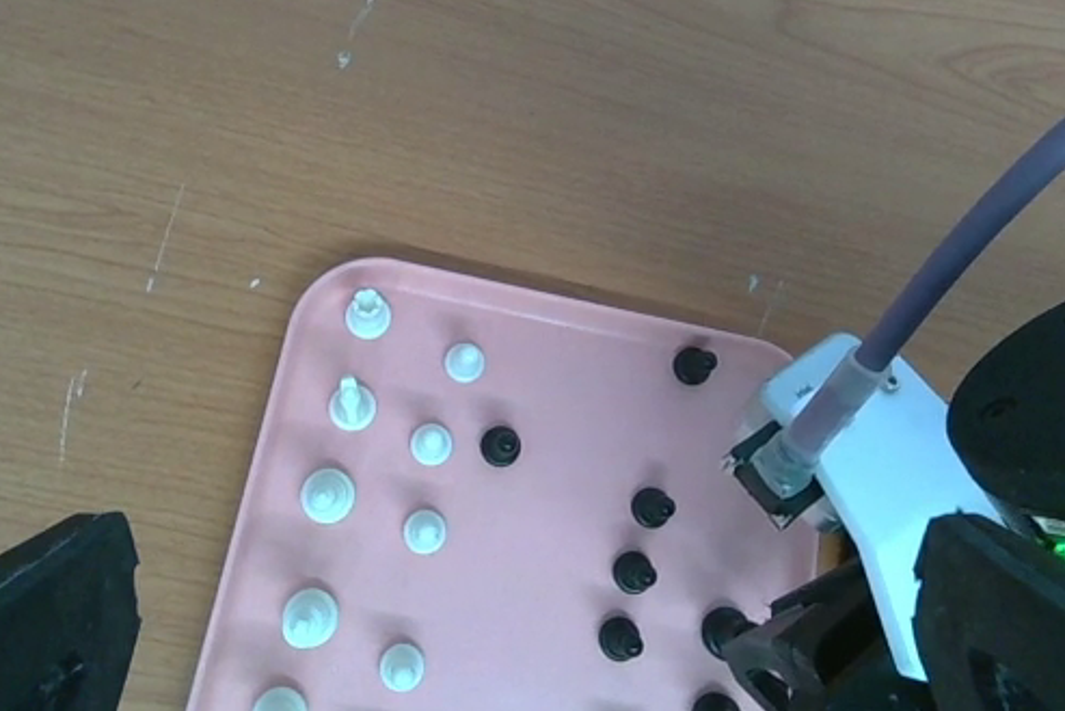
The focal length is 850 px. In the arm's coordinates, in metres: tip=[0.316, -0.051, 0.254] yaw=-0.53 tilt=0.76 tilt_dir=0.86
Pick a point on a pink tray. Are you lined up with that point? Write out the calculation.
Pink tray: pixel (521, 699)
Going straight down, the gripper lands at: (419, 542)
Offset right in the picture ≈ 0.040 m
Offset up in the picture ≈ -0.055 m
Picture right, in the arm's axes = (cos(yaw), sin(yaw)) = (cos(-0.53), sin(-0.53)) = (0.863, -0.506)
Picture up, in the arm's axes = (-sin(yaw), cos(yaw)) = (0.506, 0.863)
Move = offset right * picture right + offset up * picture up = 0.040 * (0.863, -0.506) + (-0.055) * (0.506, 0.863) = (0.007, -0.068) m
Goal = tip + move = (0.316, -0.051) + (0.007, -0.068) = (0.323, -0.119) m
Length of the move = sqrt(0.007^2 + (-0.068)^2) = 0.068 m
Lined up (within 0.02 m)? 0.068 >= 0.02, so no
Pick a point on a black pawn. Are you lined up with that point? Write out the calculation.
Black pawn: pixel (694, 364)
Going straight down, the gripper lands at: (419, 542)
Offset right in the picture ≈ 0.111 m
Offset up in the picture ≈ 0.071 m
Picture right, in the arm's axes = (cos(yaw), sin(yaw)) = (cos(-0.53), sin(-0.53)) = (0.863, -0.506)
Picture up, in the arm's axes = (-sin(yaw), cos(yaw)) = (0.506, 0.863)
Move = offset right * picture right + offset up * picture up = 0.111 * (0.863, -0.506) + 0.071 * (0.506, 0.863) = (0.132, 0.005) m
Goal = tip + move = (0.316, -0.051) + (0.132, 0.005) = (0.448, -0.046) m
Length of the move = sqrt(0.132^2 + 0.005^2) = 0.132 m
Lined up (within 0.02 m)? 0.132 >= 0.02, so no
